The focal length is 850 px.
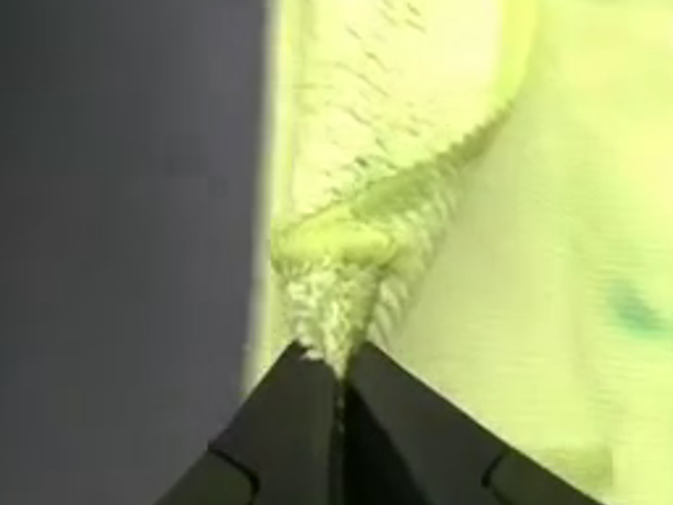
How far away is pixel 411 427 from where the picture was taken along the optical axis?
0.081 m

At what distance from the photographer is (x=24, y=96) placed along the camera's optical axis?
0.700 ft

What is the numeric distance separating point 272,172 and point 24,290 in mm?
65

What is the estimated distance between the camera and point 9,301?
0.192m

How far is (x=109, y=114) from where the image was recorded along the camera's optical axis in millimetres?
211

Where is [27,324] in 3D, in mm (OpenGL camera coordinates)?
(-71, -17, -189)

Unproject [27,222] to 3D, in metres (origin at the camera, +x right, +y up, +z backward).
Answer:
(-0.075, 0.007, -0.199)

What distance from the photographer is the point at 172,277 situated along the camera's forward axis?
194 millimetres

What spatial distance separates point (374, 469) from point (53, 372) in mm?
121

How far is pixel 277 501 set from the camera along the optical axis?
6.6 cm

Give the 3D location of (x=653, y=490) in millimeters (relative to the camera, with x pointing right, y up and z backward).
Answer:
(61, -46, -172)

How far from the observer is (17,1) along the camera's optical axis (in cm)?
22.5

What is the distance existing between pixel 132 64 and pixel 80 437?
0.318 ft

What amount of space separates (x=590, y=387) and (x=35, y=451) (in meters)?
0.116

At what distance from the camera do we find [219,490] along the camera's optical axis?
6.7 centimetres

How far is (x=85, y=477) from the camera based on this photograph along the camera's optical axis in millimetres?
176
